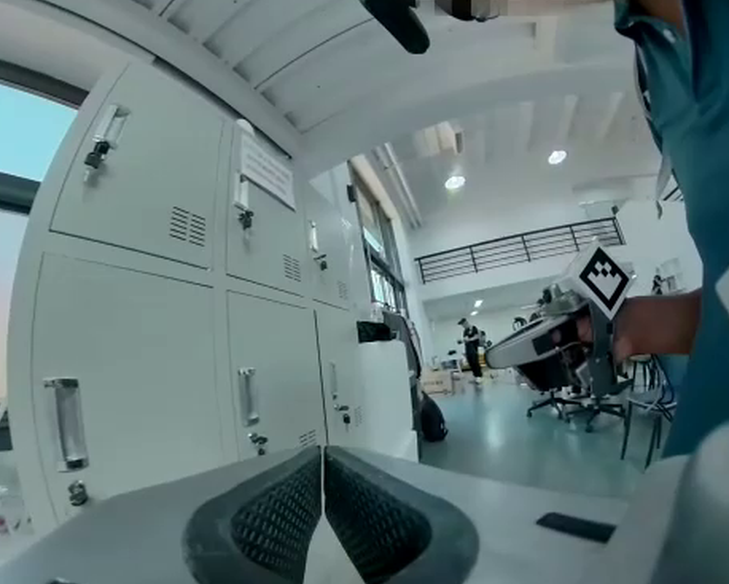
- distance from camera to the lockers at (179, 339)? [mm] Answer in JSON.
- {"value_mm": 297}
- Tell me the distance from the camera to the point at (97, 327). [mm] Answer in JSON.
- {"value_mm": 189}
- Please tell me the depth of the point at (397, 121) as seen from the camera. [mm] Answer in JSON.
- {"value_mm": 1643}
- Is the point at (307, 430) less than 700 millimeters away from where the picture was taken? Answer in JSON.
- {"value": true}
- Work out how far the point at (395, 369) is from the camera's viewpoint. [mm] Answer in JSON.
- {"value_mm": 1171}
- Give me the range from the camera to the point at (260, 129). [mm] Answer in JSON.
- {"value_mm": 1468}
